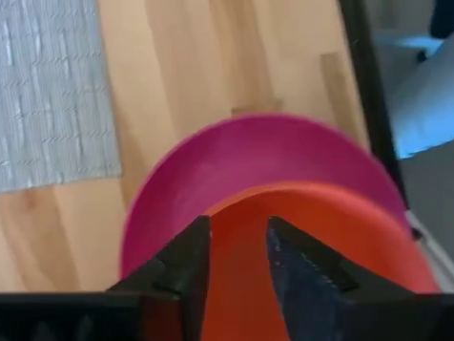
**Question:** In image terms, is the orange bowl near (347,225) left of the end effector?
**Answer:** No

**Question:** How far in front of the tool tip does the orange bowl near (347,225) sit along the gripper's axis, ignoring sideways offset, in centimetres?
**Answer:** 9.4 centimetres

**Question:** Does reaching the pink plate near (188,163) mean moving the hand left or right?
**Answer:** Left

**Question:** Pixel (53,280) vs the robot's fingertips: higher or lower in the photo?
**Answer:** Lower

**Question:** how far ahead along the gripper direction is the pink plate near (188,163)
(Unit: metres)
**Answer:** 0.104 metres

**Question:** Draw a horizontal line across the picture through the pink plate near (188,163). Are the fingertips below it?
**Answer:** Yes

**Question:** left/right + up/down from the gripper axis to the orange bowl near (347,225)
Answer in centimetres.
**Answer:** Right: 8.5 centimetres, then down: 5.1 centimetres

